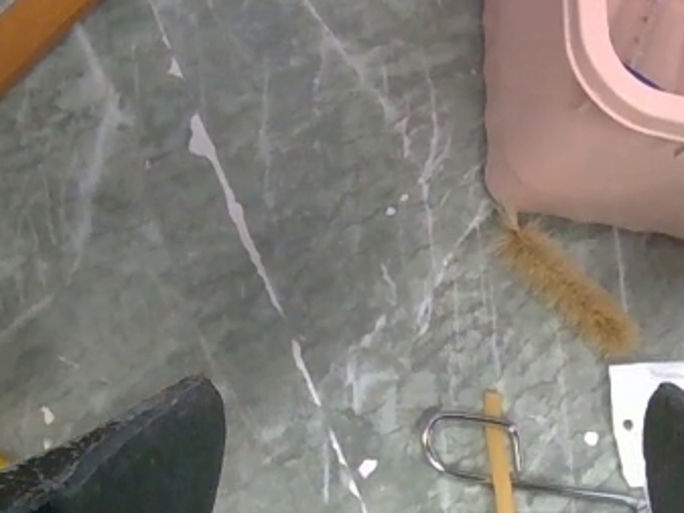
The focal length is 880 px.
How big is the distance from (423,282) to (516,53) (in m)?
0.11

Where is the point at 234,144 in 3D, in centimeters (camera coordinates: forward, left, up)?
(41.4, 4.7, 5.0)

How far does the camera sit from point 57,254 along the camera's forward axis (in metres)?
0.38

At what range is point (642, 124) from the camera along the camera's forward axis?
1.000ft

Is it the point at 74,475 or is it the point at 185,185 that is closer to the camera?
the point at 74,475

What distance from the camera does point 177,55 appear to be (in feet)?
1.39

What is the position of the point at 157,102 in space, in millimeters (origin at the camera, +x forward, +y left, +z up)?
(412, 80, 69)

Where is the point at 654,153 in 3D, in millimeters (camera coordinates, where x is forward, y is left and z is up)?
(340, -126, 42)

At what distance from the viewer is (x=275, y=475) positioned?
0.37 m

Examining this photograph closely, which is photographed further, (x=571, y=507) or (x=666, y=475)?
(x=571, y=507)

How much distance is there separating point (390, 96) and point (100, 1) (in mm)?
139

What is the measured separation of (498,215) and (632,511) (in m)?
0.16

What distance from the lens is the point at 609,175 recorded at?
0.37 m

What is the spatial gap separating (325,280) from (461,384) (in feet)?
0.26

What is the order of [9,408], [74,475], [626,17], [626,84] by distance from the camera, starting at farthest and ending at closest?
[626,17] → [9,408] → [626,84] → [74,475]

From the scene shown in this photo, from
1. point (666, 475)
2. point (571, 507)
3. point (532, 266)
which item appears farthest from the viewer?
point (532, 266)

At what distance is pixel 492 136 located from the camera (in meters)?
0.41

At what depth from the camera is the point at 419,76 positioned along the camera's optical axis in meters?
0.45

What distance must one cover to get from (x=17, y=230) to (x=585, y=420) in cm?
26.5

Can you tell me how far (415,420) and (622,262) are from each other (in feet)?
0.48

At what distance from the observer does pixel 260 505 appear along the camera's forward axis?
14.21 inches

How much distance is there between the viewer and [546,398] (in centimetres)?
40.9

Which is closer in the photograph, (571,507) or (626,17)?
(571,507)
